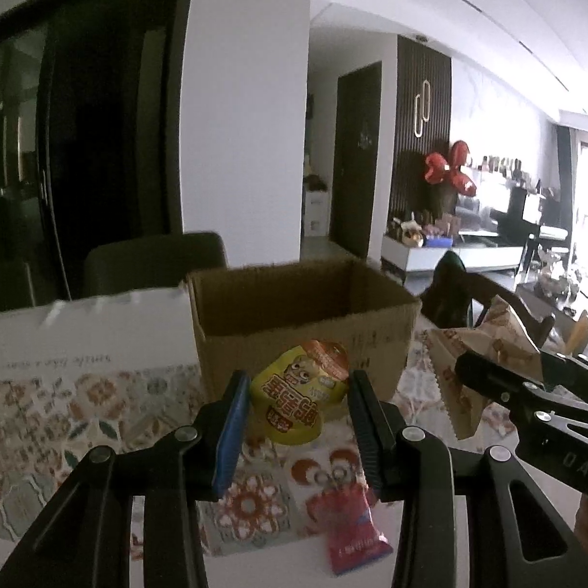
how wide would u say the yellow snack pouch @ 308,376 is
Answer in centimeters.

roughly 4.0 centimeters

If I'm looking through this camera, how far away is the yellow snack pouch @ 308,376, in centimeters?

roughly 11.3 centimeters

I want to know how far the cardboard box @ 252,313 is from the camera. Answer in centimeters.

roughly 39.0 centimeters

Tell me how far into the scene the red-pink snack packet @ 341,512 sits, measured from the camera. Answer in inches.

roughly 8.5 inches

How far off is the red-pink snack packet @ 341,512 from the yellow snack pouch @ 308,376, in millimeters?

roughly 191 millimeters

